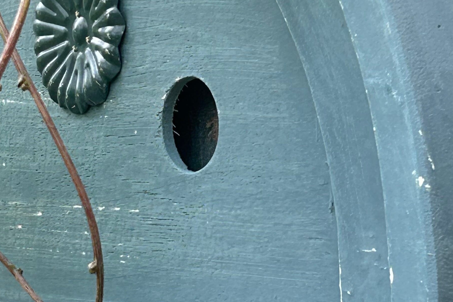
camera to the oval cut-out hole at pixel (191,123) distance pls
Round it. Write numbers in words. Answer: Thirty inches.
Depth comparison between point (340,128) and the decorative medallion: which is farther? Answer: The decorative medallion.
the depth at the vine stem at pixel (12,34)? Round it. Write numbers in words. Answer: Twenty-seven inches.
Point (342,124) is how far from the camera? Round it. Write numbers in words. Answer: Twenty-six inches.
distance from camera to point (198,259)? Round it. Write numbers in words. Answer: Twenty-nine inches.
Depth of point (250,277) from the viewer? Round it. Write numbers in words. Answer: Twenty-eight inches.
